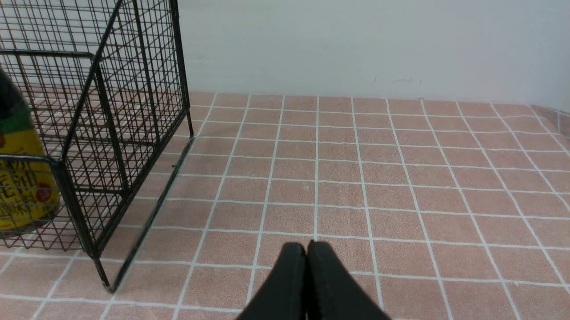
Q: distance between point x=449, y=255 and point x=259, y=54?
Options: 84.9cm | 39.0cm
39.0cm
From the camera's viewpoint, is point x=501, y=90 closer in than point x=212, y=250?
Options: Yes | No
No
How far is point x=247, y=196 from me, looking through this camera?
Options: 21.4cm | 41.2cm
41.2cm
